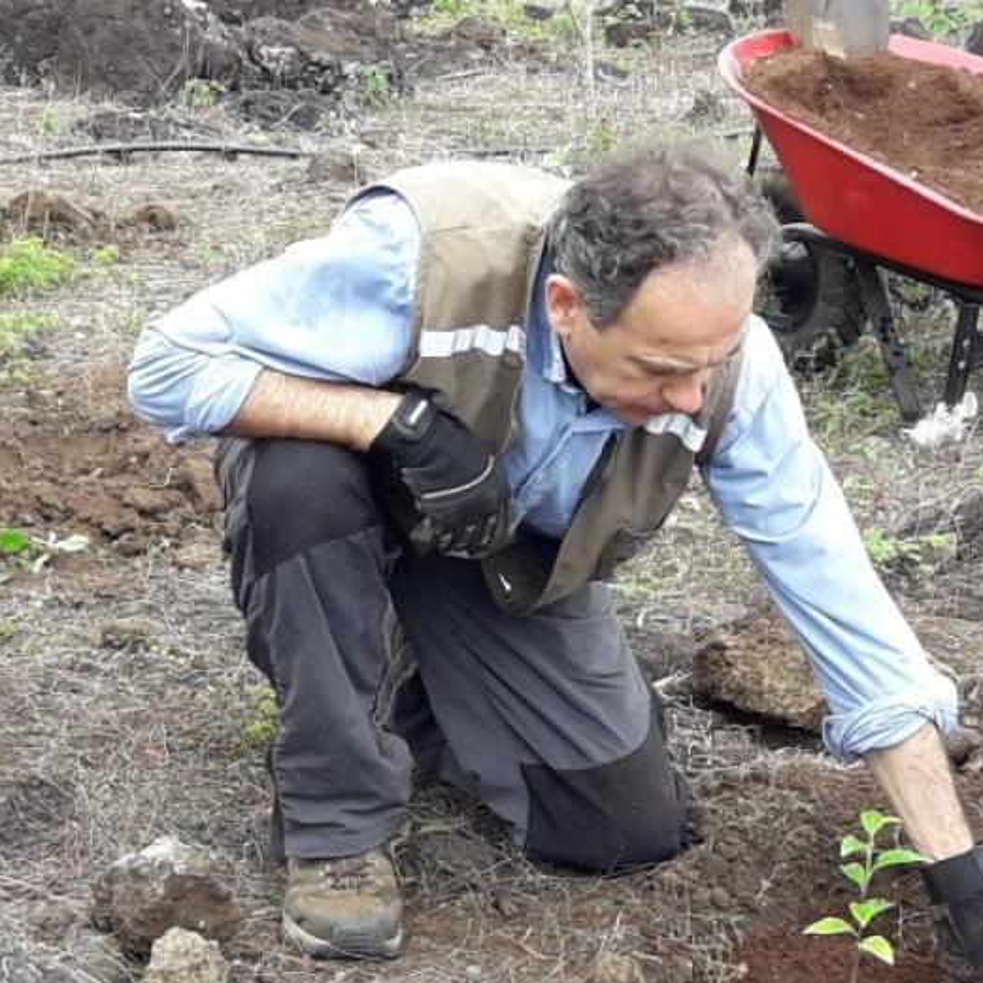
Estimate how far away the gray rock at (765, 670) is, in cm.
368.4
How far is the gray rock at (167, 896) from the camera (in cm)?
285.4
